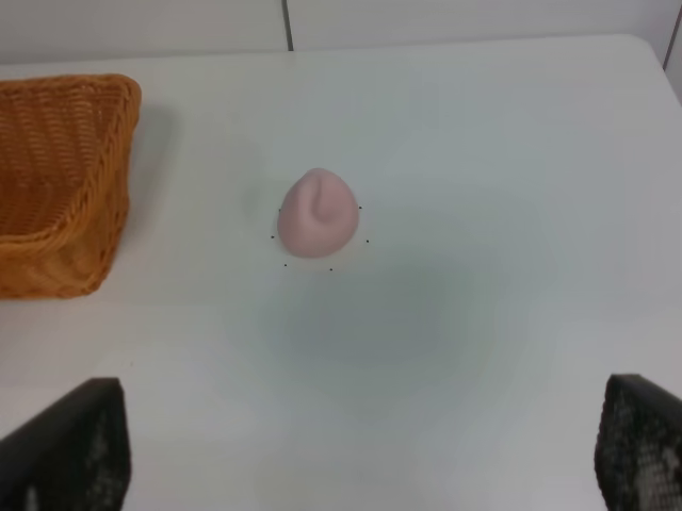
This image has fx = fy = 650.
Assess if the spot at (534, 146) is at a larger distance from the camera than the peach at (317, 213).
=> Yes.
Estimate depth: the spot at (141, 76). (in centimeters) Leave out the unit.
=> 67.4
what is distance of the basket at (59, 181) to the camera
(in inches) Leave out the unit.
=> 22.4
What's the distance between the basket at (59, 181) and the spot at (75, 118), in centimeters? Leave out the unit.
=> 6.3
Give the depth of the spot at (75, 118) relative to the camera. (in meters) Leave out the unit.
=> 0.539
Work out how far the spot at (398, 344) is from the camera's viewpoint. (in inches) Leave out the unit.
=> 17.1
